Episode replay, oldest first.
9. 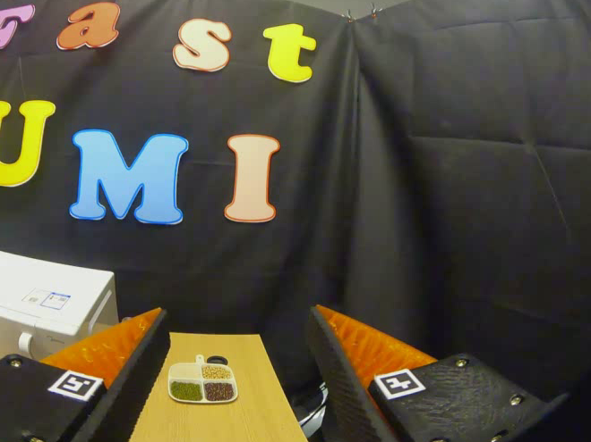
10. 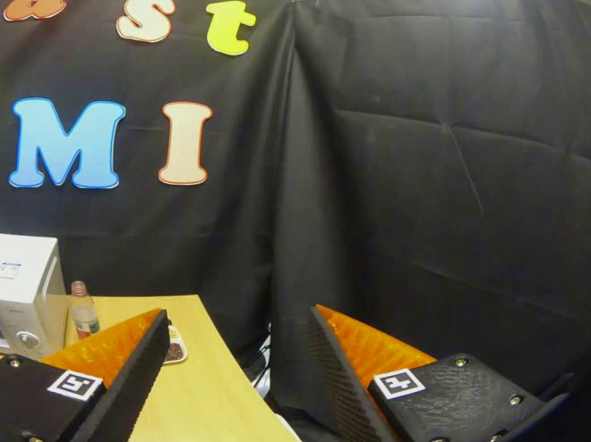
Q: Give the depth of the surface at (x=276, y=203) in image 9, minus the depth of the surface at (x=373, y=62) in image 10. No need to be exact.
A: 22 cm
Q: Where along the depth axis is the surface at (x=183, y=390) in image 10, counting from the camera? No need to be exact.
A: Roughly 48 cm
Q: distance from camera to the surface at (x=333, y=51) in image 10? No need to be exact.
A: Roughly 77 cm
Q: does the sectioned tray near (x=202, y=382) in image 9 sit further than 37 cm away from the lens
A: Yes
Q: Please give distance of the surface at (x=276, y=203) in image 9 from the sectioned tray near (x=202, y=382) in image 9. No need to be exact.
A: Roughly 63 cm
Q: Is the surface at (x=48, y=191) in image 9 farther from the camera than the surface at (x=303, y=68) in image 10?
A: No
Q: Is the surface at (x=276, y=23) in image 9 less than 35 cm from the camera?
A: No
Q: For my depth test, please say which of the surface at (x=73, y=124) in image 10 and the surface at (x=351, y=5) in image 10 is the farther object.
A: The surface at (x=351, y=5) in image 10
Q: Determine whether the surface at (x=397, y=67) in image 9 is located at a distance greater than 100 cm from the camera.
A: No
